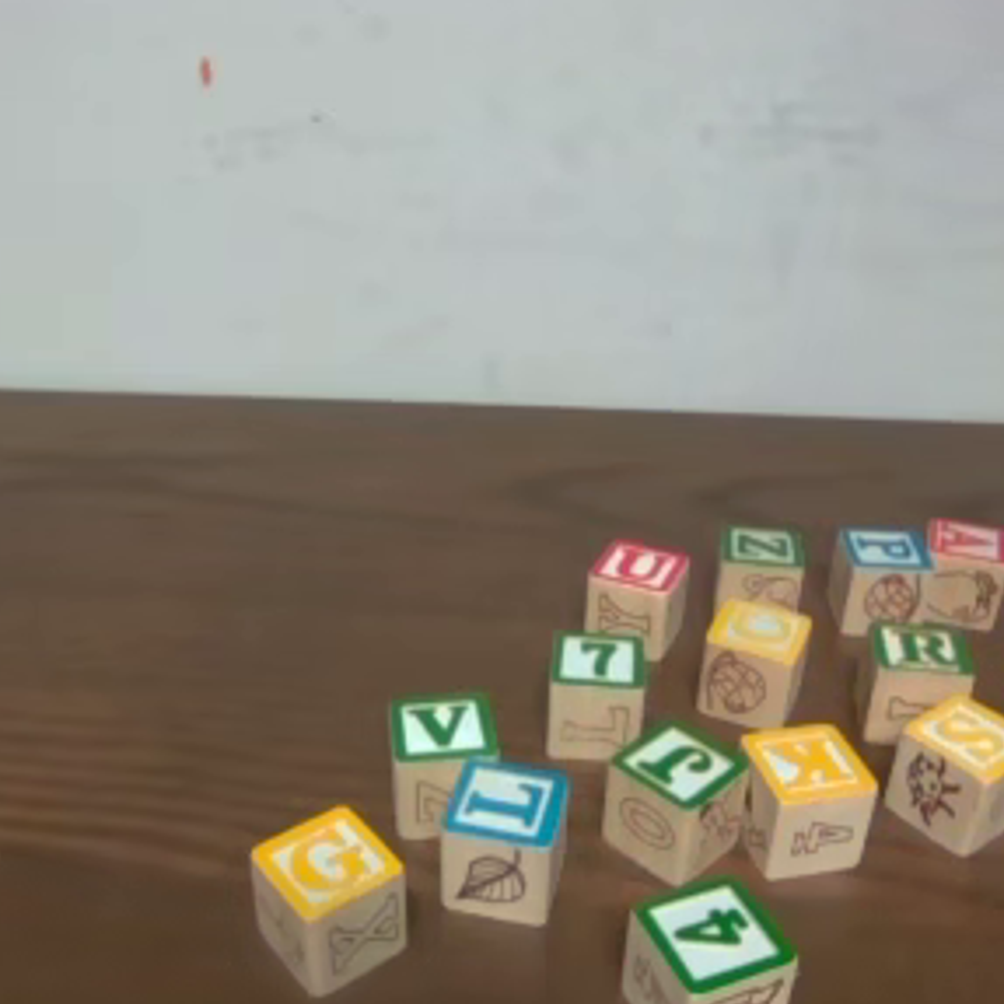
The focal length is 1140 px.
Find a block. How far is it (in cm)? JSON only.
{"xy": [708, 974], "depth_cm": 26.1}
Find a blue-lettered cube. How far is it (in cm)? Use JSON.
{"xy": [512, 799], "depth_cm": 31.0}
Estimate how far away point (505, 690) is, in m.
0.403
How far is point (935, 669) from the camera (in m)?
0.361
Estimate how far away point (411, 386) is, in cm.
62.3
